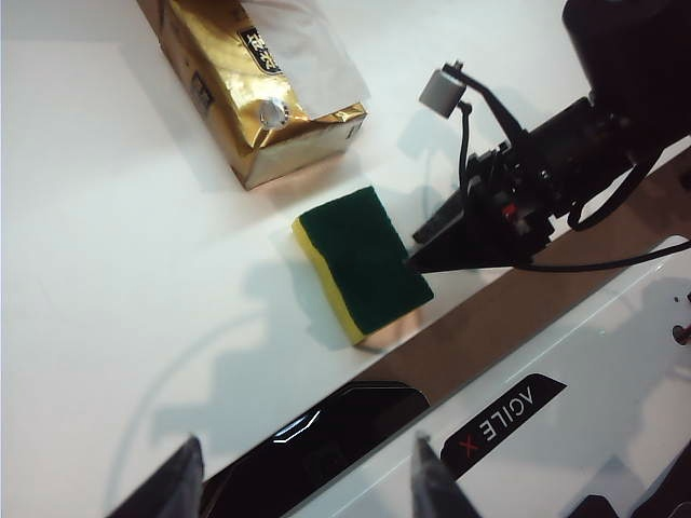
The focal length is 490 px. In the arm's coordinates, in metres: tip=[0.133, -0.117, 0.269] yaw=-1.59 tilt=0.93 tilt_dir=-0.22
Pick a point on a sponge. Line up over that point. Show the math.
Sponge: pixel (349, 237)
Where the gripper would land: (229, 462)
Offset right in the picture ≈ 0.066 m
Offset up in the picture ≈ 0.158 m
Picture right, in the arm's axes = (cos(yaw), sin(yaw)) = (cos(-1.59), sin(-1.59)) = (-0.019, -1.000)
Picture up, in the arm's axes = (-sin(yaw), cos(yaw)) = (1.000, -0.019)
Move = offset right * picture right + offset up * picture up = 0.066 * (-0.019, -1.000) + 0.158 * (1.000, -0.019) = (0.157, -0.069) m
New position = tip + move = (0.133, -0.117) + (0.157, -0.069) = (0.290, -0.186) m
Distance to move = sqrt(0.157^2 + (-0.069)^2) = 0.171 m
Lined up before moving (within 0.02 m)? 0.171 >= 0.02, so no
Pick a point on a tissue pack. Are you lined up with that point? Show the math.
Tissue pack: pixel (245, 101)
Where the gripper would land: (229, 462)
Offset right in the picture ≈ -0.022 m (measured in the arm's xy plane; from this camera angle, the point appears right of the landing spot)
Offset up in the picture ≈ 0.231 m
Picture right, in the arm's axes = (cos(yaw), sin(yaw)) = (cos(-1.59), sin(-1.59)) = (-0.019, -1.000)
Picture up, in the arm's axes = (-sin(yaw), cos(yaw)) = (1.000, -0.019)
Move = offset right * picture right + offset up * picture up = -0.022 * (-0.019, -1.000) + 0.231 * (1.000, -0.019) = (0.231, 0.018) m
New position = tip + move = (0.133, -0.117) + (0.231, 0.018) = (0.364, -0.099) m
Distance to move = sqrt(0.231^2 + 0.018^2) = 0.232 m
Lined up (within 0.02 m)? 0.232 >= 0.02, so no
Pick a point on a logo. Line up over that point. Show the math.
Logo: pixel (500, 420)
Where the gripper would land: (229, 462)
Offset right in the picture ≈ 0.208 m
Offset up in the picture ≈ 0.038 m
Picture right, in the arm's axes = (cos(yaw), sin(yaw)) = (cos(-1.59), sin(-1.59)) = (-0.019, -1.000)
Picture up, in the arm's axes = (-sin(yaw), cos(yaw)) = (1.000, -0.019)
Move = offset right * picture right + offset up * picture up = 0.208 * (-0.019, -1.000) + 0.038 * (1.000, -0.019) = (0.034, -0.209) m
New position = tip + move = (0.133, -0.117) + (0.034, -0.209) = (0.167, -0.326) m
Distance to move = sqrt(0.034^2 + (-0.209)^2) = 0.212 m
Lined up before moving (within 0.02 m)? 0.212 >= 0.02, so no
